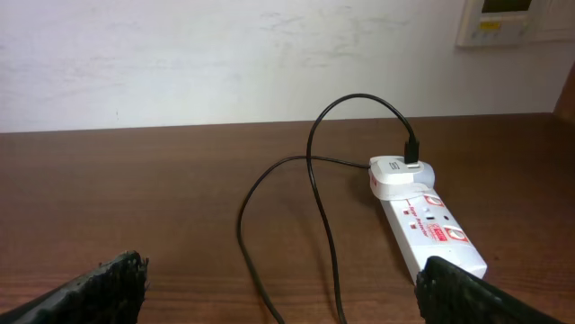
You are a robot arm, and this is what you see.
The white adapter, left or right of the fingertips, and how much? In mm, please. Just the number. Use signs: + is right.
144
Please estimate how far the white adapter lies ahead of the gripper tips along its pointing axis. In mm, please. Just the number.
168
